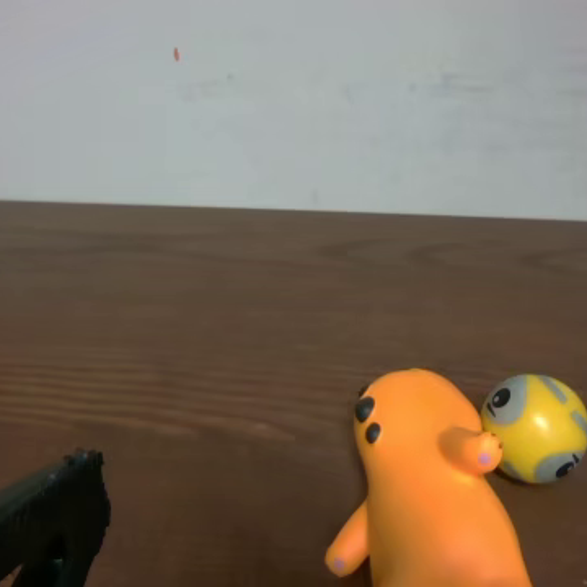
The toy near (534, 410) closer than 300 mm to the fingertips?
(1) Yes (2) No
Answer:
1
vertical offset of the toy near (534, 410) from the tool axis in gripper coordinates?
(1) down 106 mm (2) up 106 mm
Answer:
1
